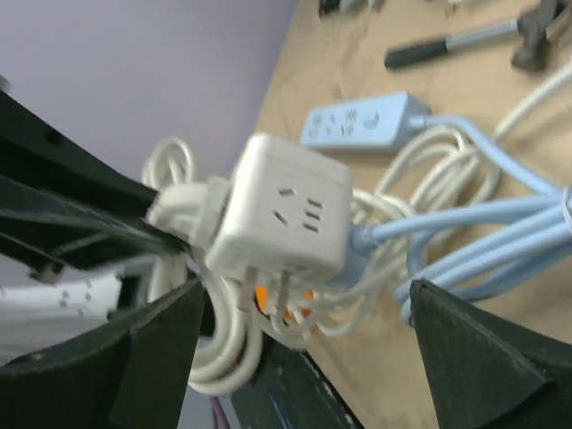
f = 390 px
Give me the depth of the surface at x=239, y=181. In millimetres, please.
Maybe 173 millimetres.
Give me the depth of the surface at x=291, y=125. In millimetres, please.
Maybe 556 millimetres.
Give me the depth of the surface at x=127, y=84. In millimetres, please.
Maybe 659 millimetres.
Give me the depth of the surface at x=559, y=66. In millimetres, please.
Maybe 210 millimetres.
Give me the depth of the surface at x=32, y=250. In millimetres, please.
Maybe 228 millimetres.
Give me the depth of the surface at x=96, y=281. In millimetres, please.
Maybe 452 millimetres.
